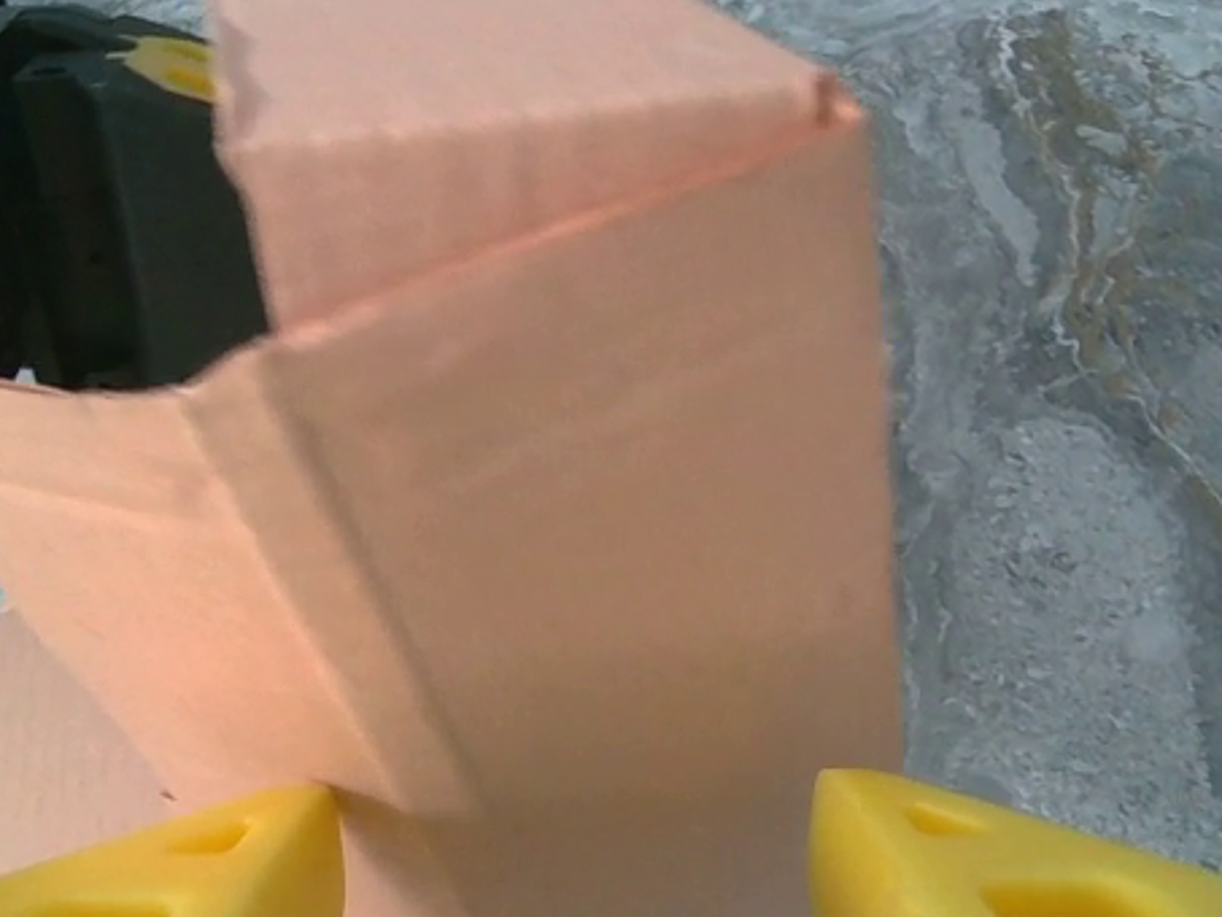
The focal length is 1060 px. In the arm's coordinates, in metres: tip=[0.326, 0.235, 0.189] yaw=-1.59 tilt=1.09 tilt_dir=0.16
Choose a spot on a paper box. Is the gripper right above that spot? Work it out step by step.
Paper box: pixel (508, 548)
Spot straight below the gripper: (573, 826)
Offset right in the picture ≈ 0.006 m, ignoring height (the point only appears left of the landing spot because of the viewpoint)
Offset up in the picture ≈ 0.010 m
Picture right, in the arm's axes = (cos(yaw), sin(yaw)) = (cos(-1.59), sin(-1.59)) = (-0.019, -1.000)
Picture up, in the arm's axes = (-sin(yaw), cos(yaw)) = (1.000, -0.019)
Move = offset right × picture right + offset up × picture up = 0.006 × (-0.019, -1.000) + 0.010 × (1.000, -0.019) = (0.010, -0.006) m
Target = tip + move = (0.326, 0.235) + (0.010, -0.006) = (0.336, 0.229) m
Length of the move = √(0.010² + (-0.006)²) = 0.012 m
Lined up (within 0.02 m)? 0.012 < 0.02, so yes
